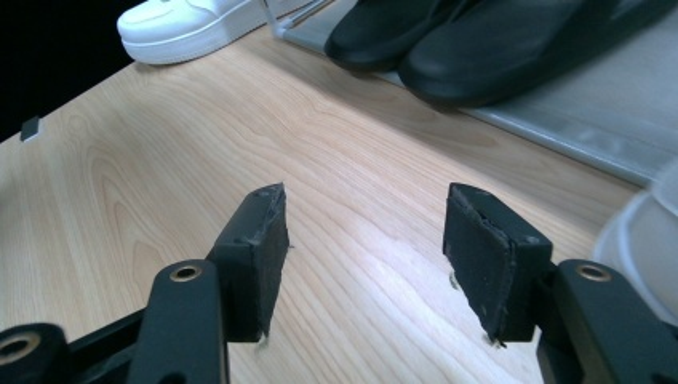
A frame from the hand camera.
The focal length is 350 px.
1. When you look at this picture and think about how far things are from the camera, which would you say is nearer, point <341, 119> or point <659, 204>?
Point <659, 204>.
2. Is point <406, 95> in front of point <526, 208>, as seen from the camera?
No.
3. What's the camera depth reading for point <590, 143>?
0.206m.
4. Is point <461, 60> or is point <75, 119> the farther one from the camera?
Point <75, 119>.
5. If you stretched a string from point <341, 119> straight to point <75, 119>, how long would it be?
0.343m.
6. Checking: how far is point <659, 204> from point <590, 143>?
0.106m.
